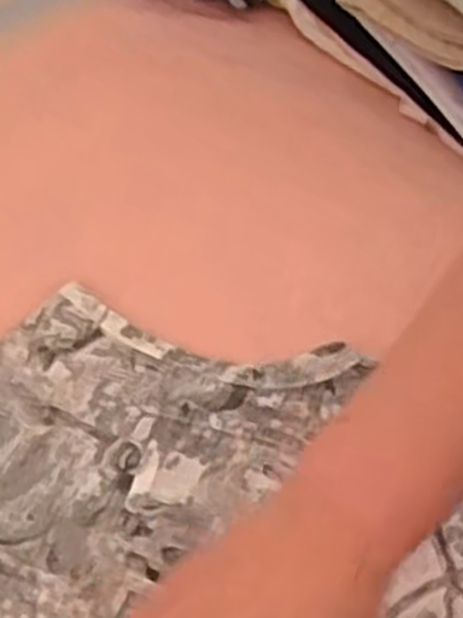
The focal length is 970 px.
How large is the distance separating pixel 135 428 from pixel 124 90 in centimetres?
22.3

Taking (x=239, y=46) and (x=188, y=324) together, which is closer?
(x=188, y=324)

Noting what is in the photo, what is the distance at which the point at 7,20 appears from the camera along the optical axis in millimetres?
582

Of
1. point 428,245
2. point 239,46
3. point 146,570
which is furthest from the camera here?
point 239,46

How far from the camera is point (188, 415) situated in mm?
490

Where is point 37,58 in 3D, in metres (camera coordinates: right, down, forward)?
(-0.118, -0.152, 0.588)

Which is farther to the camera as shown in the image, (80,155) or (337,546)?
(80,155)

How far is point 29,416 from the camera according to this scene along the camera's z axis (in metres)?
0.49

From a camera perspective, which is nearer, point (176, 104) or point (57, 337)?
point (57, 337)

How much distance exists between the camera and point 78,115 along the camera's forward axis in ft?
1.92

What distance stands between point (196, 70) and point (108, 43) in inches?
2.27

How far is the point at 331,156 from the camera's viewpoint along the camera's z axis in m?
0.59

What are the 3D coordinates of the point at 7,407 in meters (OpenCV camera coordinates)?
(-0.108, 0.046, 0.487)

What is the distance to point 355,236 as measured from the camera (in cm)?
56.9

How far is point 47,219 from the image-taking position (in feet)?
1.83

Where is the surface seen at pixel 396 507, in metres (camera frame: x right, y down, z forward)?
(0.057, 0.067, 0.339)

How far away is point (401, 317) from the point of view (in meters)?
0.53

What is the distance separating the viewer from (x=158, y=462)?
1.574 feet

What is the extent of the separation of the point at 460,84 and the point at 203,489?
0.26 metres

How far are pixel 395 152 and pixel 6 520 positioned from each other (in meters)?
0.30

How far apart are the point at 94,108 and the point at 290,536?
0.33 meters

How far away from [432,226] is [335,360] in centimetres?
11.9

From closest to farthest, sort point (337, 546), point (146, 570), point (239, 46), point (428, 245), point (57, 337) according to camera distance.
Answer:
point (337, 546) → point (146, 570) → point (57, 337) → point (428, 245) → point (239, 46)
